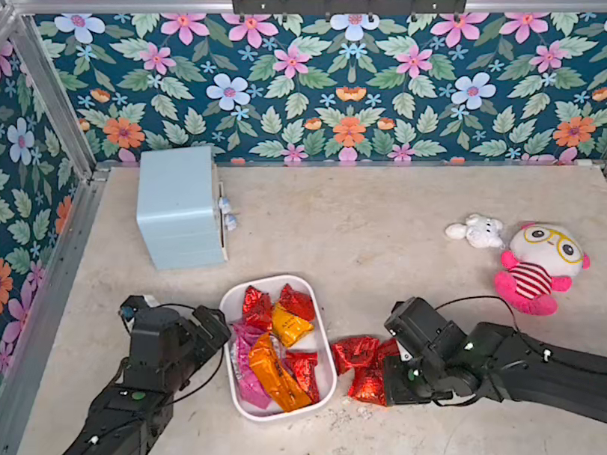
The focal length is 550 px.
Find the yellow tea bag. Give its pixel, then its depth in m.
(291, 330), 0.921 m
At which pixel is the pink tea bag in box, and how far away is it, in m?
(251, 388), 0.853 m
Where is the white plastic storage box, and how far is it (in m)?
(283, 359), 0.895 m
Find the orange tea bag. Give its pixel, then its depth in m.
(263, 357), 0.867 m
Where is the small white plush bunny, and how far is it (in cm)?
(479, 230), 106.5 cm
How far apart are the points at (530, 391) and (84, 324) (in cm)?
76.2
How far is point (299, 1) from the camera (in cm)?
93.0
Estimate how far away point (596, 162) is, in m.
1.237
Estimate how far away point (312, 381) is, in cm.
88.7
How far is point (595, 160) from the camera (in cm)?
125.0
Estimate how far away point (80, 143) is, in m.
1.195
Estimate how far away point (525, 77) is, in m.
1.098
